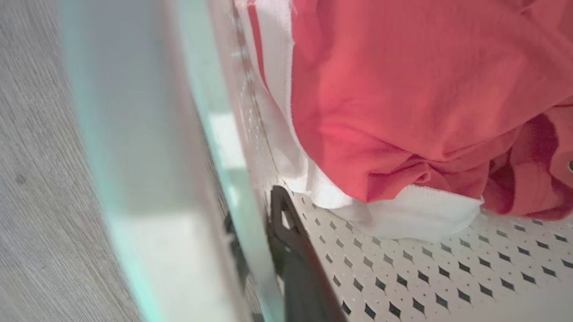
Operator: distance camera the point at (294,77)
Robot: about 11.2 centimetres
Operator: What is the depth value of the point at (443,145)?
Robot: about 13.4 centimetres
Operator: Give me the range from the camera to the point at (309,39).
Robot: about 11.1 centimetres
Operator: Which is the more faraway one, the point at (289,61) or the point at (401,164)?
Robot: the point at (401,164)
